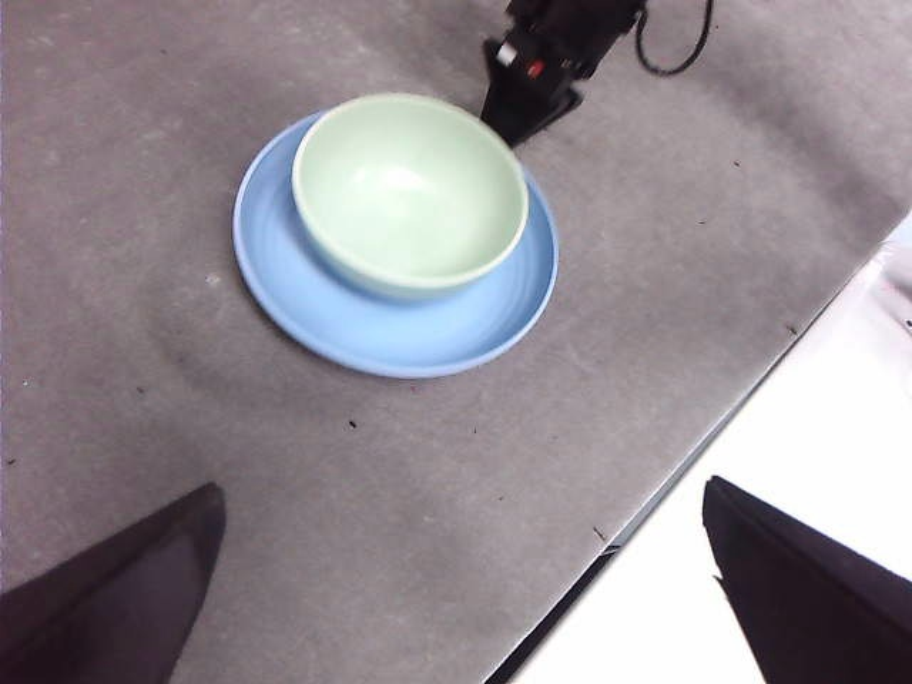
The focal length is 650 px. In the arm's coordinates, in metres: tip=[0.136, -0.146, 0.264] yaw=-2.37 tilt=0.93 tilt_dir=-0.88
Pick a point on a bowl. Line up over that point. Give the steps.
Bowl: at (409, 190)
Going straight down, the gripper lands at: (418, 661)
Gap right in the picture ≈ -0.018 m
Gap up in the picture ≈ 0.290 m
Picture right, in the arm's axes = (cos(yaw), sin(yaw)) = (cos(-2.37), sin(-2.37)) = (-0.717, -0.697)
Picture up, in the arm's axes = (-sin(yaw), cos(yaw)) = (0.697, -0.717)
Move = gap right × picture right + gap up × picture up = -0.018 × (-0.717, -0.697) + 0.290 × (0.697, -0.717) = (0.215, -0.195) m
Goal = tip + move = (0.136, -0.146) + (0.215, -0.195) = (0.351, -0.341) m
Length of the move = √(0.215² + (-0.195)²) = 0.290 m
Lined up before the move (within 0.02 m)? 0.290 ≥ 0.02, so no
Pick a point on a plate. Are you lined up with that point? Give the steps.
Plate: at (386, 334)
Going straight down, the gripper lands at: (418, 661)
Gap right in the picture ≈ -0.027 m
Gap up in the picture ≈ 0.181 m
Picture right, in the arm's axes = (cos(yaw), sin(yaw)) = (cos(-2.37), sin(-2.37)) = (-0.717, -0.697)
Picture up, in the arm's axes = (-sin(yaw), cos(yaw)) = (0.697, -0.717)
Move = gap right × picture right + gap up × picture up = -0.027 × (-0.717, -0.697) + 0.181 × (0.697, -0.717) = (0.146, -0.111) m
Goal = tip + move = (0.136, -0.146) + (0.146, -0.111) = (0.282, -0.257) m
Length of the move = √(0.146² + (-0.111)²) = 0.183 m
Lined up (within 0.02 m)? 0.183 ≥ 0.02, so no
